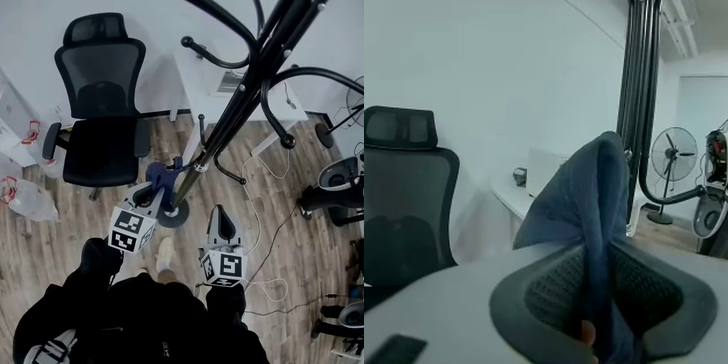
[request] Estimate depth: the spot at (x=595, y=8). [m] Use a full sentence.
[reply] The camera is separated from the spot at (x=595, y=8) by 1.11 m.
[request] Along the viewing direction, how far away is the dark blue cloth at (x=586, y=203)? [m] Use a full sentence.
[reply] Looking through the camera, the dark blue cloth at (x=586, y=203) is about 0.10 m away.
[request] Is the spot at (x=688, y=233) at less than 3.4 m from the camera?
[reply] yep
[request] How far does the spot at (x=707, y=56) lie from the point of view of this shot? [m] Use a full sentence.
[reply] The distance from the camera to the spot at (x=707, y=56) is 1.52 m.
[request] So how far away from us is the spot at (x=660, y=127) in this picture? [m] Use a full sentence.
[reply] The spot at (x=660, y=127) has a depth from the camera of 2.30 m.
[request] Is it the case that the spot at (x=558, y=99) is closer to the camera than the spot at (x=467, y=66)?
[reply] nope
[request] Please report the distance between the lens and the spot at (x=651, y=216). [m] Use a full sentence.
[reply] The picture puts the spot at (x=651, y=216) at a depth of 2.41 m.
[request] How far apart are the spot at (x=595, y=8) and the dark blue cloth at (x=586, y=203) in real space, point to point? [m] Use a full sentence.
[reply] The direct distance between the spot at (x=595, y=8) and the dark blue cloth at (x=586, y=203) works out to 1.93 m.
